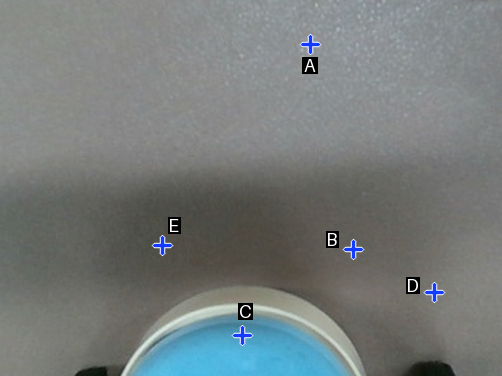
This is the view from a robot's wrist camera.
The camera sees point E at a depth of 0.145 m.
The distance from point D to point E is 0.070 m.
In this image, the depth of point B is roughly 0.141 m.
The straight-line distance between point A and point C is 0.070 m.
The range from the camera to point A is 0.135 m.
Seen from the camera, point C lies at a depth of 0.124 m.
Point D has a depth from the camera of 0.141 m.
